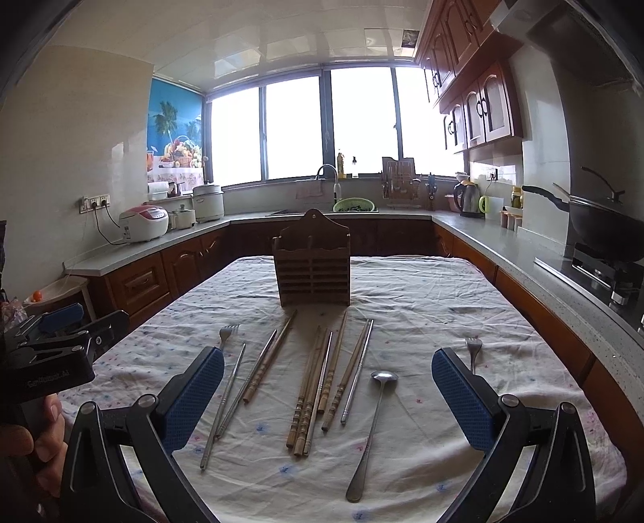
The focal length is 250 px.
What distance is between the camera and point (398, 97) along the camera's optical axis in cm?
181.8

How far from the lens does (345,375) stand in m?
0.300

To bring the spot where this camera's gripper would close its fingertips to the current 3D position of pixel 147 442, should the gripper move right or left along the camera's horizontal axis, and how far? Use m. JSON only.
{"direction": "left", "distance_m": 0.050}

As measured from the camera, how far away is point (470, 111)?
1.115 metres

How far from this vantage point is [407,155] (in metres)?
2.011

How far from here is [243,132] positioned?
219.3 cm

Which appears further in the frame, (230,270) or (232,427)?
(230,270)

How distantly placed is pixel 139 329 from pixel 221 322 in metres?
0.196

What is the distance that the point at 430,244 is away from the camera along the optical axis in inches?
58.46

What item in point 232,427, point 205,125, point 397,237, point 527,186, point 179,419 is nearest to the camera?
point 179,419

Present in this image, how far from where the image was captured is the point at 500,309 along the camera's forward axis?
0.410 metres

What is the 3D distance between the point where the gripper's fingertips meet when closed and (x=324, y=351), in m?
0.235

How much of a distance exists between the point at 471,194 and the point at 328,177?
1.229 meters

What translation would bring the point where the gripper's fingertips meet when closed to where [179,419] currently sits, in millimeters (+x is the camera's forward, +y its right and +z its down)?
(-66, -51, 12)

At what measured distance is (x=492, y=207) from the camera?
1184mm

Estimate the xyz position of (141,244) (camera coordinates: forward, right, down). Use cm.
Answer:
(110.5, -104.4, -17.7)

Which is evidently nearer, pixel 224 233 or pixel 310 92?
pixel 224 233

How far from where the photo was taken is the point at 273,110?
208.1 centimetres

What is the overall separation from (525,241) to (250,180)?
242.4 centimetres

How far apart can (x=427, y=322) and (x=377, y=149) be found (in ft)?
6.838

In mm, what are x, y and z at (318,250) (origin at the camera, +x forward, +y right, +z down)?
(458, -15, -48)

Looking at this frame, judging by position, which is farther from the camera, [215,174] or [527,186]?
[215,174]

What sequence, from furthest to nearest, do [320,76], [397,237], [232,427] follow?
[320,76] > [397,237] > [232,427]

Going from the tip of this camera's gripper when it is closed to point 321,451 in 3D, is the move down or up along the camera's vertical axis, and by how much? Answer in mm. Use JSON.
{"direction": "down", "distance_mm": 132}

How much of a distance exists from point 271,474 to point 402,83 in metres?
2.700

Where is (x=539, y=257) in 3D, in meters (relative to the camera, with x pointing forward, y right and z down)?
(0.563, 0.665, -0.058)

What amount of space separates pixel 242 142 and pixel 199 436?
2690mm
